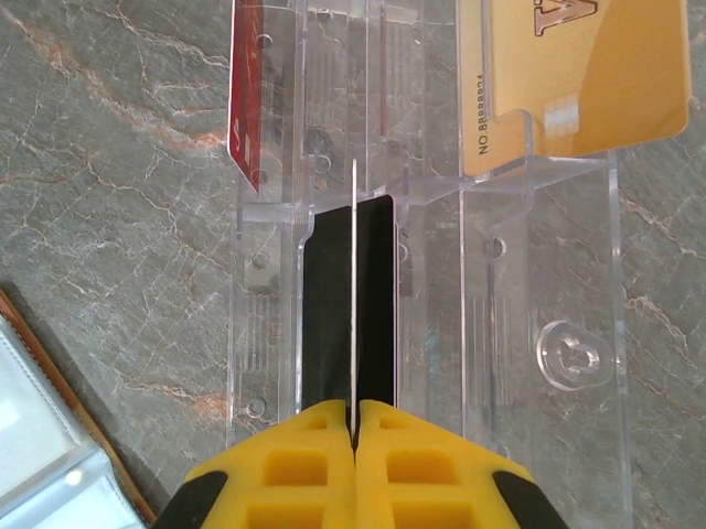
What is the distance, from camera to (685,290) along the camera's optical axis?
21.9 centimetres

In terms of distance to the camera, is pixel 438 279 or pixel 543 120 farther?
pixel 438 279

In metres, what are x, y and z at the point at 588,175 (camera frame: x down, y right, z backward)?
(-0.043, 0.116, -0.215)

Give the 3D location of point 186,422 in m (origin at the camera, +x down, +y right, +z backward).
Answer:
(0.066, -0.070, -0.175)

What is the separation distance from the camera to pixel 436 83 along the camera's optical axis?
0.204 metres

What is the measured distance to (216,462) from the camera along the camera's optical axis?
0.066 metres

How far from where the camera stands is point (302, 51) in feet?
0.642

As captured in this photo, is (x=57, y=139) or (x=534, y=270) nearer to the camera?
(x=57, y=139)

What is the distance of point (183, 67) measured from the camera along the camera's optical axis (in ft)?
0.613

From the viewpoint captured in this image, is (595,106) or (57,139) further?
(57,139)

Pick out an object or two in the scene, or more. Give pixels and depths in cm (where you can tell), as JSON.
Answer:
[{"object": "black card", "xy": [329, 309], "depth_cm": 12.2}, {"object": "gold card", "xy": [574, 77], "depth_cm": 11.1}, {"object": "clear rack", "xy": [552, 331]}, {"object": "thin card", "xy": [353, 276]}, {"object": "red card", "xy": [245, 99], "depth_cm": 15.5}]

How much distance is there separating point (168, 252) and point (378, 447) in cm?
14.1

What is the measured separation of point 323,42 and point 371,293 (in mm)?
139

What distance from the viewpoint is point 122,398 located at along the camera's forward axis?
0.172 m

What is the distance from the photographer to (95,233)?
175mm

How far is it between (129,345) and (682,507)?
0.876 ft

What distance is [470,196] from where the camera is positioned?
20.3cm

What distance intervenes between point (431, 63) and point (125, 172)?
14.7 cm
